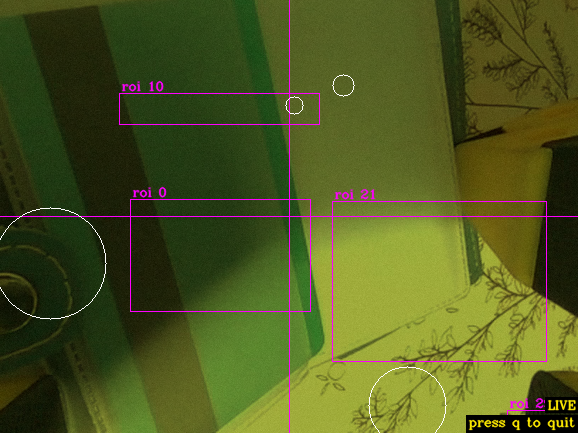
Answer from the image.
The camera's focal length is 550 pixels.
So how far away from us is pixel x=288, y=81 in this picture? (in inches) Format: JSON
{"estimate_in": 4.7}
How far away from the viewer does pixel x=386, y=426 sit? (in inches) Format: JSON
{"estimate_in": 6.6}
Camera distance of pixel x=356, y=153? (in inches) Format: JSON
{"estimate_in": 5.2}
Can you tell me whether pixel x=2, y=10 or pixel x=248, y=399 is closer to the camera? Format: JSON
{"estimate": "pixel x=2, y=10"}
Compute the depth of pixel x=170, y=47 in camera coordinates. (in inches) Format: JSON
{"estimate_in": 3.9}
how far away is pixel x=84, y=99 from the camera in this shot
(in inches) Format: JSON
{"estimate_in": 3.4}
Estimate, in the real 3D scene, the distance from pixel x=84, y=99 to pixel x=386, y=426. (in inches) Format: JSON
{"estimate_in": 5.1}
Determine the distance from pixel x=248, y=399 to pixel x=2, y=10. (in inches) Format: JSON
{"estimate_in": 3.5}
